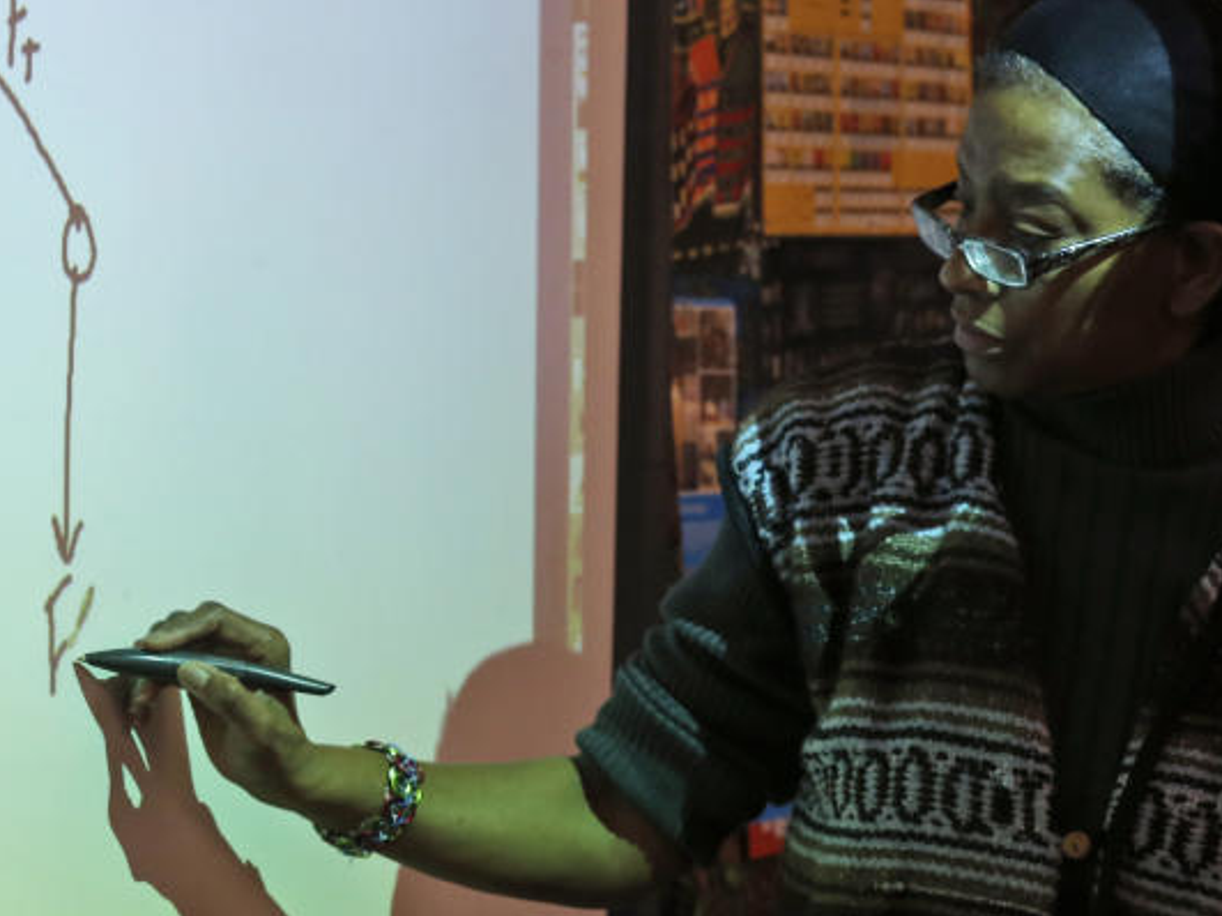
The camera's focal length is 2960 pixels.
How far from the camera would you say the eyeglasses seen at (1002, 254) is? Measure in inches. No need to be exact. 70
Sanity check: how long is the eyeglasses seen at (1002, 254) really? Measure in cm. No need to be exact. 15
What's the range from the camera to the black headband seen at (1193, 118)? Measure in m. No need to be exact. 1.75
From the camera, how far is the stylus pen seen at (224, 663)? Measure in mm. 1817
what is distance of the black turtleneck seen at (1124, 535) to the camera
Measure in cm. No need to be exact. 183
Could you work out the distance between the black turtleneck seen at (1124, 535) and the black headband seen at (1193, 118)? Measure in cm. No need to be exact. 26
